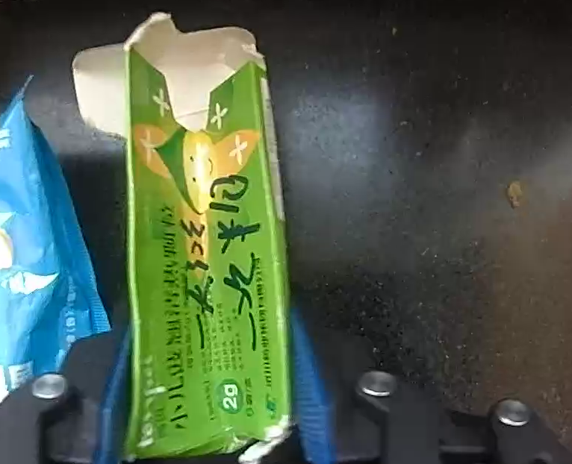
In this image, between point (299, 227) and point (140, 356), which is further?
point (299, 227)

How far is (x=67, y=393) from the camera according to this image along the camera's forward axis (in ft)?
0.236

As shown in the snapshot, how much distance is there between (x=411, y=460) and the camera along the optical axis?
64mm

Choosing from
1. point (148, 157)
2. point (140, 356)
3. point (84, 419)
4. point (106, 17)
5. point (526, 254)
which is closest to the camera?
point (84, 419)

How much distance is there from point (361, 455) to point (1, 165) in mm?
124

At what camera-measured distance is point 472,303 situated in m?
0.137

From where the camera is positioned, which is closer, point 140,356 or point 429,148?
point 140,356

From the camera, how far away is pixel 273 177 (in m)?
0.122

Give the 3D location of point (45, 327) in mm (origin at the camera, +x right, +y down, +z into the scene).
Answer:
(-70, 30, 121)

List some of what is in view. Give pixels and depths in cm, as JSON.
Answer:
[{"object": "torn-open green carton", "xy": [204, 221], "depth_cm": 12.9}, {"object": "blue snack bag", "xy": [17, 244], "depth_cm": 11.8}]

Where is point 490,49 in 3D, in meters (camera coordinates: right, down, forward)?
(0.078, -0.064, 0.148)

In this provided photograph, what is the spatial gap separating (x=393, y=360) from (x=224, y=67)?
10.6 centimetres

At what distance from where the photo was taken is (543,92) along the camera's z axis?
143 millimetres

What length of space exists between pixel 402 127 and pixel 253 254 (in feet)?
0.226

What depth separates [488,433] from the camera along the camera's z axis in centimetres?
7.4

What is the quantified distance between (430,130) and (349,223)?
42 millimetres

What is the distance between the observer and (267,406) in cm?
10.6

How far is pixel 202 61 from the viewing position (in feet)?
0.445
